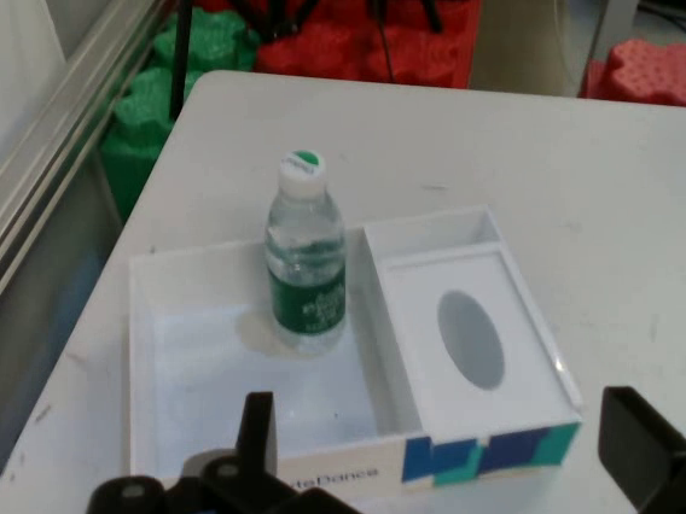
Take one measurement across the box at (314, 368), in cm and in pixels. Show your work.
Actual size ≈ 29.6 cm
Endpoints: (131, 394), (549, 335)
Size in the image = √((549 − 131)² + (394 − 335)²) = 422 px
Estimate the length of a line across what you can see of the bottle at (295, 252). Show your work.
Actual size ≈ 5.8 cm
Endpoints: (266, 252), (344, 252)
Size in the image = 344 − 266 = 78 px
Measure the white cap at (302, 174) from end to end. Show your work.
Actual size ≈ 3.3 cm
Endpoints: (302, 150), (302, 198)
Size in the image = 198 − 150 = 48 px
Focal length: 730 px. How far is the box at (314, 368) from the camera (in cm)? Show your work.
Distance = focal length × actual size / size in the image = 730 × 29.6 / 422 = 51.2 cm
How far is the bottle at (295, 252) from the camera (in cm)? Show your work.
Distance = focal length × actual size / size in the image = 730 × 5.8 / 78 = 54.3 cm
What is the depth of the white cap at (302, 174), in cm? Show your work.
Distance = focal length × actual size / size in the image = 730 × 3.3 / 48 = 50.2 cm
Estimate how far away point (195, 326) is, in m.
0.639
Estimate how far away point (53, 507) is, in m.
0.540
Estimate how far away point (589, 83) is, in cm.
98.3
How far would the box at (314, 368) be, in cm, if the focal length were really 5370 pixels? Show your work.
Distance = focal length × actual size / size in the image = 5370 × 29.6 / 422 = 376.7 cm
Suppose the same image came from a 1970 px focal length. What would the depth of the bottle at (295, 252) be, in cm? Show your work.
Distance = focal length × actual size / size in the image = 1970 × 5.8 / 78 = 146.5 cm
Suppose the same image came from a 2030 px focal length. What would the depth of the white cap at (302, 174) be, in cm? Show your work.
Distance = focal length × actual size / size in the image = 2030 × 3.3 / 48 = 139.6 cm
